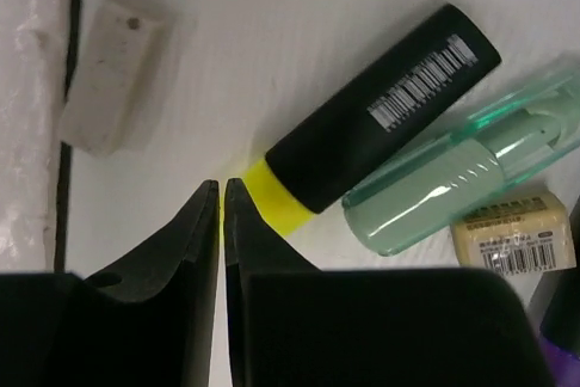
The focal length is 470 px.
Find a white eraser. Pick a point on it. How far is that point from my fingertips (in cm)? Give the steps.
Where the fingertips would meet: pixel (223, 189), depth ≈ 14.9 cm
White eraser: pixel (112, 75), depth ≈ 15.7 cm
Forward = object depth − fingertip depth = 15.7 − 14.9 = 0.8 cm
Right of the fingertips ≈ -3.7 cm
Down from the fingertips ≈ -3.7 cm
Straight-line distance = √(forward² + right² + down²) = √(0.8² + (-3.7)² + (-3.7)²) = 5.3 cm
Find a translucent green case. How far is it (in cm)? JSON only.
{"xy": [476, 154], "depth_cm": 14.2}
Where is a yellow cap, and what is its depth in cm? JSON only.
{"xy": [276, 200], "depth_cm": 15.4}
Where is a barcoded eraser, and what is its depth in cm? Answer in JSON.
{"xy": [514, 231], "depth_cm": 14.5}
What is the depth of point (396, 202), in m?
0.15
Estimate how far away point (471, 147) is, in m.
0.14
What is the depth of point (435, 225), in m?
0.15
